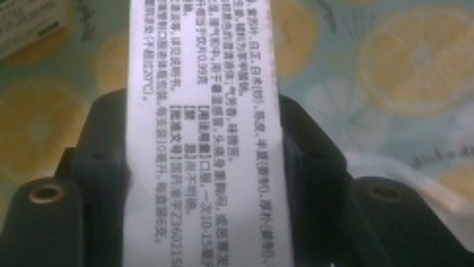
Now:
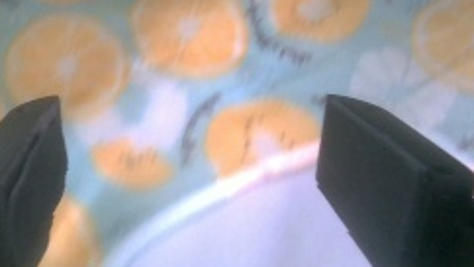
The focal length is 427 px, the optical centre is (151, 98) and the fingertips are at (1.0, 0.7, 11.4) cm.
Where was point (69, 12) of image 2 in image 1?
[35, 75]
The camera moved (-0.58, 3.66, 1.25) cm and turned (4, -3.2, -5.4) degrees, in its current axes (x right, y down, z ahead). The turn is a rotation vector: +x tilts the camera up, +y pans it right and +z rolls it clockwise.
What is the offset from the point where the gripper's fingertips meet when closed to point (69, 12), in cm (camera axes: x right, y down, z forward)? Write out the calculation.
In image 1: (35, 75)
Lens distortion: small
Without the rotation = (35, 75) rotated by (-4, 3.2, 5.4) degrees = (62, 95)
Shift in y = 95 − 12 = 83 px
Pixels from centre = 95 − 98 = -3 px
Depth = (focal length × move down − pixels from centre × move ahead) ÷ shift = (427 × 3.66 − (-3) × 1.25) ÷ 83 = (1562.82 − (-3.75)) ÷ 83 = 1566.57 ÷ 83 = 18.9 cm
Right of the camera = (x − centre x) × depth ÷ focal length = (69 − 151) × 18.9 ÷ 427 = -3.6 cm
Down from the camera = (y − centre y) × depth ÷ focal length = (12 − 98) × 18.9 ÷ 427 = -3.8 cm
From the fingertips = (right, down, depth) − fingertips = (-3.6, -3.8, 18.9) − (1.0, 0.7, 11.4) = (-4.6, -4.5, 7.5) cm
Between the fingers? no
